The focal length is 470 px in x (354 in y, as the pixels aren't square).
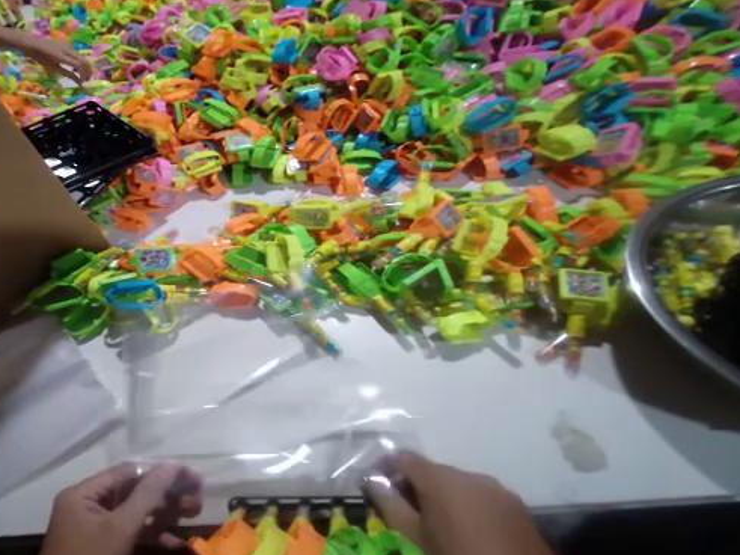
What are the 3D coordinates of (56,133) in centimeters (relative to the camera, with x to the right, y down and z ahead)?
(-38.2, -24.1, 50.3)

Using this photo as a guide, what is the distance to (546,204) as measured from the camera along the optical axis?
1.861 ft

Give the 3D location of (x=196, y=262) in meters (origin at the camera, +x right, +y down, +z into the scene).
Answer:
(-0.195, -0.023, 0.506)

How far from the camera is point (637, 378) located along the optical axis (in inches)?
19.80

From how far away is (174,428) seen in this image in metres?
0.414

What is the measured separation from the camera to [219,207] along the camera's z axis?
649mm

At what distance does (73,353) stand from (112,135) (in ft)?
1.211

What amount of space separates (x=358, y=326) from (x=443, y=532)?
251 millimetres

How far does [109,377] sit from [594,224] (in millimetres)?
547

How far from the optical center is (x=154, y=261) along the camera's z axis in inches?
19.02

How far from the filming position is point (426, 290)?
55.3 cm

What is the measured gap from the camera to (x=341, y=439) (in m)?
0.422

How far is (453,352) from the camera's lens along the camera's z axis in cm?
50.2

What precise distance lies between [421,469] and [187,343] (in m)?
0.273

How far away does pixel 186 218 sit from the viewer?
62.2 centimetres

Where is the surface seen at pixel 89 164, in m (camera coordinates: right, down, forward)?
(-0.334, -0.183, 0.502)

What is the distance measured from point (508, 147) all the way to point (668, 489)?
0.497 metres
